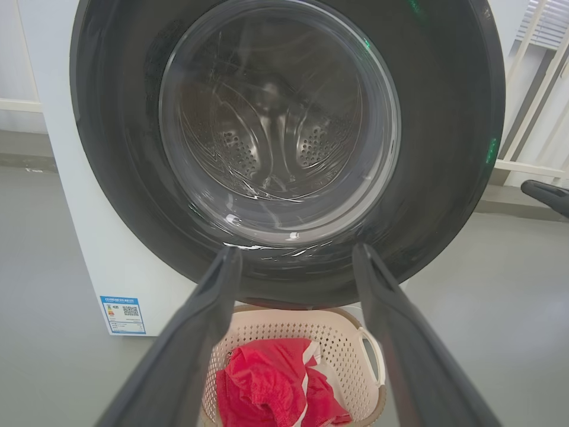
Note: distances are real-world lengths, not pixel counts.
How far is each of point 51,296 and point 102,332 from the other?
0.185m

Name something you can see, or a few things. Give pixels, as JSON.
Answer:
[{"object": "door glass", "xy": [279, 118]}]

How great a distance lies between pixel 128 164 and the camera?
0.372 meters

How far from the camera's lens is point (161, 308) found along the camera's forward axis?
547mm

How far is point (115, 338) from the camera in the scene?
1.986ft

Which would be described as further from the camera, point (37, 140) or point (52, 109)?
point (37, 140)

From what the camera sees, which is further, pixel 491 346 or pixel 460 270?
pixel 460 270

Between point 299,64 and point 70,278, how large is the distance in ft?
2.505

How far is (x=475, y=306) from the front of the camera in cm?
78.8

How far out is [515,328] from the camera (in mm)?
725

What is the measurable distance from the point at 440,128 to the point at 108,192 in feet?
1.414

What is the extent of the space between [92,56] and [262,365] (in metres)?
0.445

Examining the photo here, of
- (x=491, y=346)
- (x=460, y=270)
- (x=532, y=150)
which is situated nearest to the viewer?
(x=491, y=346)

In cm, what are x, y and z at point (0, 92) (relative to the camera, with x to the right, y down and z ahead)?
(-107.7, -45.7, 105.4)

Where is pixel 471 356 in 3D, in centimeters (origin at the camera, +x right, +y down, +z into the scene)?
(43.4, 33.2, 64.0)

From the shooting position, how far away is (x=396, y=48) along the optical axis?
312 mm

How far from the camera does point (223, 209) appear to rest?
446 millimetres

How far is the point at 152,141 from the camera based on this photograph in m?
0.377
